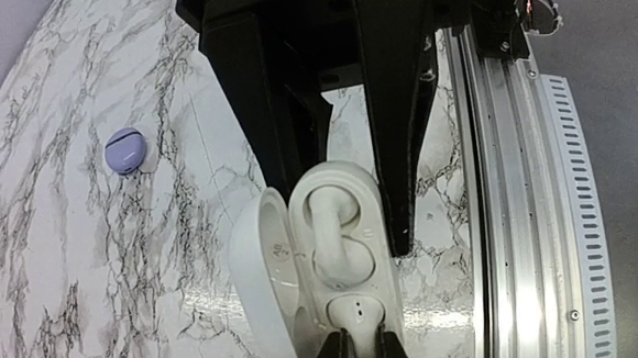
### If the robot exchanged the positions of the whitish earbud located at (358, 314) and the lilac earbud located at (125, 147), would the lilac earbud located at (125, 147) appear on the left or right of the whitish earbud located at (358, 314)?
right

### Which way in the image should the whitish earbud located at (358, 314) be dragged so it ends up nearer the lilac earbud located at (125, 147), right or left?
left

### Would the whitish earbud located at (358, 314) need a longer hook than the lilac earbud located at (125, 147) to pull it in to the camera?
no

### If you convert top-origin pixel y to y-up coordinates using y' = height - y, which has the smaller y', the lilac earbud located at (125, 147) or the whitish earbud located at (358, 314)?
the whitish earbud

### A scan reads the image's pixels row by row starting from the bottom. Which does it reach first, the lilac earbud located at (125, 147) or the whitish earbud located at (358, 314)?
the whitish earbud

